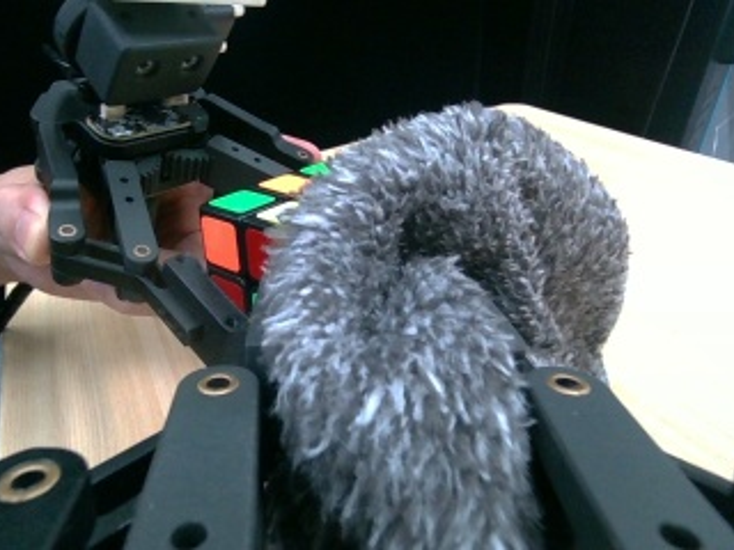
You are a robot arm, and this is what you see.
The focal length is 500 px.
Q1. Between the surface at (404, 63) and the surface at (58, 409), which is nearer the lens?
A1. The surface at (58, 409), I think.

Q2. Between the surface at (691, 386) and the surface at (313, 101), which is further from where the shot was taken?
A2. Farther: the surface at (313, 101)

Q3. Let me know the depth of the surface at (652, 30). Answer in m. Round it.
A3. About 1.21 meters.

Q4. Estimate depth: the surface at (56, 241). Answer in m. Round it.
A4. The depth is 0.14 meters.

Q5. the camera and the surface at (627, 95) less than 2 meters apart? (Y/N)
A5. Y

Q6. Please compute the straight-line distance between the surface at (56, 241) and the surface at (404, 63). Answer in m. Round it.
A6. About 1.27 meters apart.

